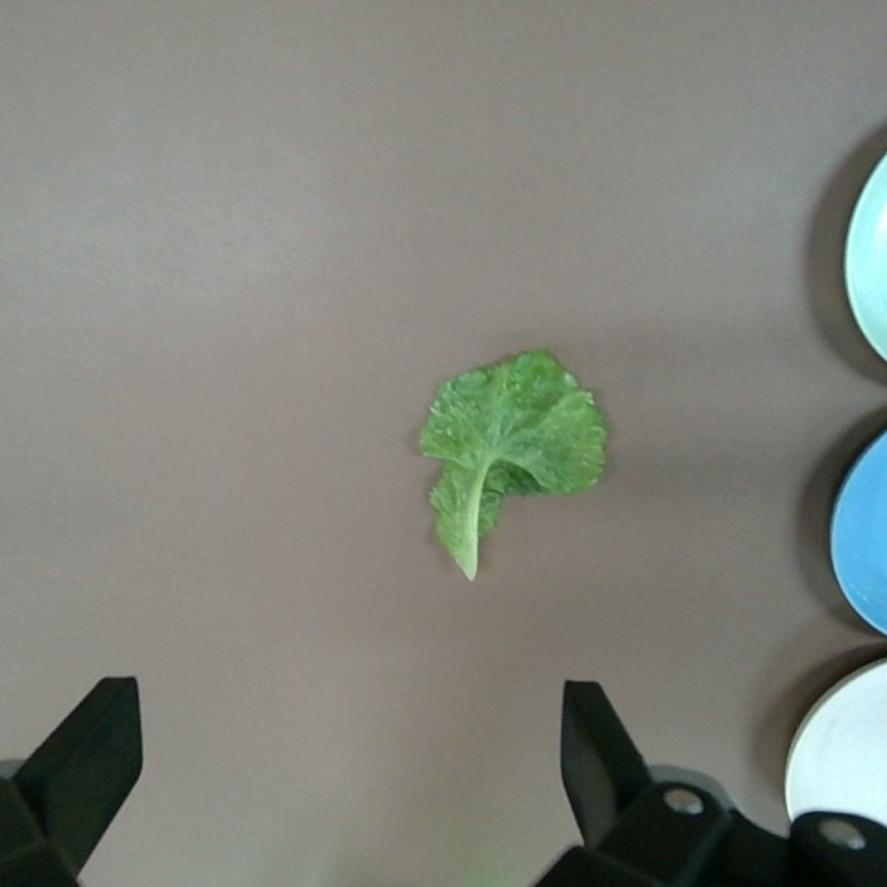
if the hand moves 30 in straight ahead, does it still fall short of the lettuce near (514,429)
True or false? false
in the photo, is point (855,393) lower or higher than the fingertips higher
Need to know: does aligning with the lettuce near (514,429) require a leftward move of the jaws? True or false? false
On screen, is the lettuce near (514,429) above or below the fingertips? above
